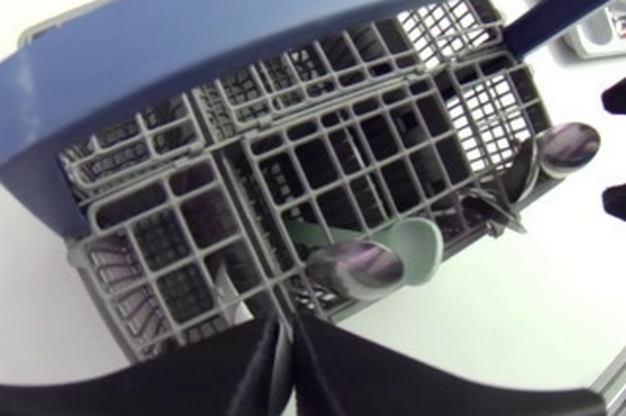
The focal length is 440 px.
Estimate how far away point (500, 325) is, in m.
0.31
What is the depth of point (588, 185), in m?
0.36
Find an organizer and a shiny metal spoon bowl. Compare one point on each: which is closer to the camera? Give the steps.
Organizer: pixel (345, 133), depth ≈ 16.3 cm
Shiny metal spoon bowl: pixel (352, 265), depth ≈ 13.4 cm
Depths: 13.4 < 16.3
Answer: shiny metal spoon bowl
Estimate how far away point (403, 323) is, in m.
0.29
